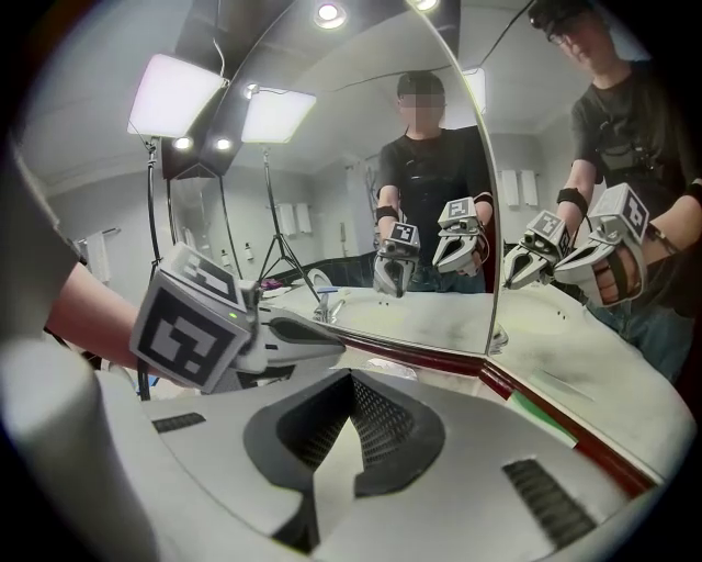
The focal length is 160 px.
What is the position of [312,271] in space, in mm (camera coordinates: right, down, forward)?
(-483, -141, 1877)

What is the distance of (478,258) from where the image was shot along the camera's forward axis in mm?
306

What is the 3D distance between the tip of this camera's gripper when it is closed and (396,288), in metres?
0.255

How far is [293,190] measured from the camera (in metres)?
1.793

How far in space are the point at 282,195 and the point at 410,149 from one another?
1580 mm

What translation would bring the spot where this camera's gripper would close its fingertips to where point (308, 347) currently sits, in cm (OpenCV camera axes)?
(-3.6, 0.8, 4.4)

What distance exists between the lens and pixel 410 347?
0.251 meters

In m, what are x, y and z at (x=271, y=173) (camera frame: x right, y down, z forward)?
(-0.929, -1.243, 1.550)

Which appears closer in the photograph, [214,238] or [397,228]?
[397,228]

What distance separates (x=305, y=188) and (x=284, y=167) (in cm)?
37.0

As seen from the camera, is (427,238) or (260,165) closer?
(427,238)

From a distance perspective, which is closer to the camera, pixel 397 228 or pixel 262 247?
pixel 397 228

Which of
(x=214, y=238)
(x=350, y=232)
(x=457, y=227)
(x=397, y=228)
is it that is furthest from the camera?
(x=350, y=232)

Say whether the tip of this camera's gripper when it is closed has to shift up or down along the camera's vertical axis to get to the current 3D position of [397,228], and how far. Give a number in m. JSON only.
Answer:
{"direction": "up", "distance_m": 0.190}

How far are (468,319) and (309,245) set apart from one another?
1.921m

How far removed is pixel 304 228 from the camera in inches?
76.17

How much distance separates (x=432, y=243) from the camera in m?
0.718

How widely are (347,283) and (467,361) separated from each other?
2.041 m

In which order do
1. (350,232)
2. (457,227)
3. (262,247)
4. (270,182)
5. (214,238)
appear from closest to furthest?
(457,227), (270,182), (214,238), (262,247), (350,232)

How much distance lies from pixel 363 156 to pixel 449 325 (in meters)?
2.092

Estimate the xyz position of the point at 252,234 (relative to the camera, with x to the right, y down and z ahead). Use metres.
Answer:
(-1.010, -0.496, 1.467)

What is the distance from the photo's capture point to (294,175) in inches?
69.89

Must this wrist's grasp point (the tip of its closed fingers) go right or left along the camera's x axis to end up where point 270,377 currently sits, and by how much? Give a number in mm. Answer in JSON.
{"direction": "left", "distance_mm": 65}

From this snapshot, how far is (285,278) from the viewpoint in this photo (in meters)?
1.814

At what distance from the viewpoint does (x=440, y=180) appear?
0.598m

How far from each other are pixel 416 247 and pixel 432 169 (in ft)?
1.683

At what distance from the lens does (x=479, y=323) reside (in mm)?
456
